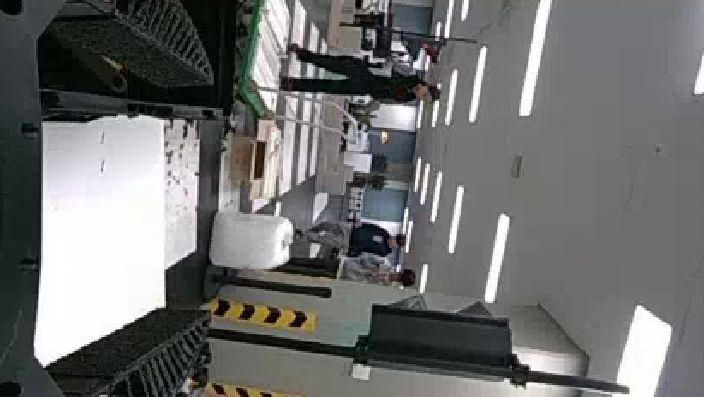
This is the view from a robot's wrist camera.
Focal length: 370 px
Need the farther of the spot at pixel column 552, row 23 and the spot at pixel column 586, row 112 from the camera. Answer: The spot at pixel column 552, row 23.
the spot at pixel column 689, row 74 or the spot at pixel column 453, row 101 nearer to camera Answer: The spot at pixel column 689, row 74.
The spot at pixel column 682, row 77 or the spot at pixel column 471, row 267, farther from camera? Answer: The spot at pixel column 471, row 267.
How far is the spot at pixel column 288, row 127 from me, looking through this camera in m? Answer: About 4.55 m.
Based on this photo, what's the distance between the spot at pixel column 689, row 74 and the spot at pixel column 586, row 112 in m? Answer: About 0.95 m.
